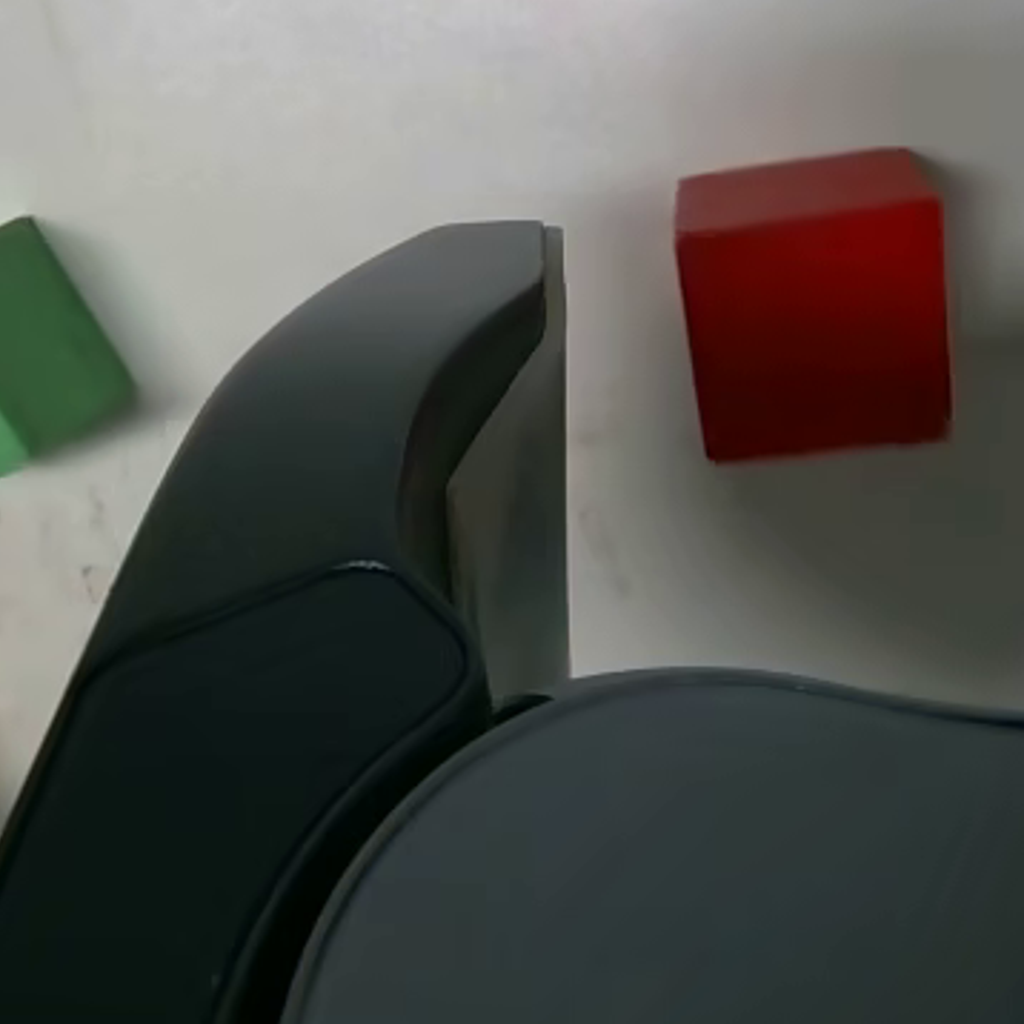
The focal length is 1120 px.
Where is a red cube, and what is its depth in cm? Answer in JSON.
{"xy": [808, 258], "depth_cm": 17.1}
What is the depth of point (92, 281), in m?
0.233
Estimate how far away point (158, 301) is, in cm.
23.3
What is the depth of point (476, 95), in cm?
20.8
